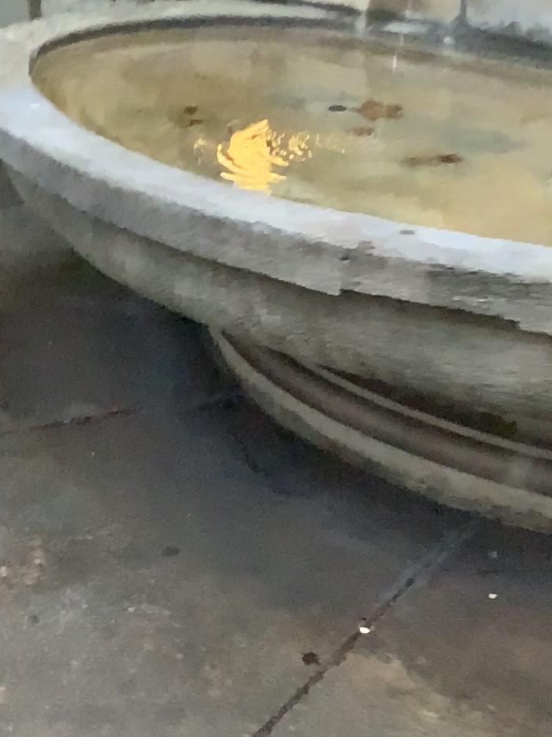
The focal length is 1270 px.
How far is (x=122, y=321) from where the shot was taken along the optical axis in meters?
3.63

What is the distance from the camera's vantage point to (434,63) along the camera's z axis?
3.50m

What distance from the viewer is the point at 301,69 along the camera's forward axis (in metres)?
3.98

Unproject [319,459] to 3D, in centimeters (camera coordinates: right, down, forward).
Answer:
(10, 21, 292)

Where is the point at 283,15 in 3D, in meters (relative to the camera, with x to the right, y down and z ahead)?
(0.02, -1.00, 3.65)

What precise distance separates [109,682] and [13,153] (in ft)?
3.42

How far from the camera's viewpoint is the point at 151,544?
103 inches

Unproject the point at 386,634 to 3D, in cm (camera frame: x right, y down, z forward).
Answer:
(20, 49, 235)

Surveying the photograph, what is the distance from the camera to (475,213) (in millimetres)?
3322

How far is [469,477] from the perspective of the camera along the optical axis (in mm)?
2715

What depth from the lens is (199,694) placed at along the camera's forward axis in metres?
2.18

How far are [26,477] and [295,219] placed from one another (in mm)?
1111

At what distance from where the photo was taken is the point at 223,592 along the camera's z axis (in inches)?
96.8

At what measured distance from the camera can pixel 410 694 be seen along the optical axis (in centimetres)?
219
